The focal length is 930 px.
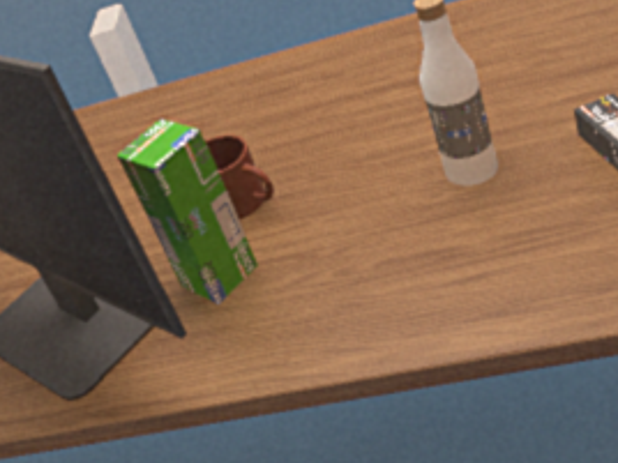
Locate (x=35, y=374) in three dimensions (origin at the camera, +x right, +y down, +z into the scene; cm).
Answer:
(-31.5, 16.7, 106.6)

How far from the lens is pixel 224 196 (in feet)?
3.433

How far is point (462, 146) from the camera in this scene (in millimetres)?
1088

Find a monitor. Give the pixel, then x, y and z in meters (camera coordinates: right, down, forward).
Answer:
(12, 196), at (-0.311, -0.035, 0.954)

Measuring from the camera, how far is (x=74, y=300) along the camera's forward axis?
1.089m

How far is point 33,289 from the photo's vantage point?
1190 mm

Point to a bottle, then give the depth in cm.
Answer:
(453, 97), 104.6 cm

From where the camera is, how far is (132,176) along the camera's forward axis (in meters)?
1.009

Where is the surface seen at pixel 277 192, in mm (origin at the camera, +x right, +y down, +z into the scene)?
(-41, -51, 1218)

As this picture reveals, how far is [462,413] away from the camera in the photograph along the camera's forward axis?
2.053m

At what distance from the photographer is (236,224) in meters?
1.072

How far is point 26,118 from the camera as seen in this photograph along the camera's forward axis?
2.611ft
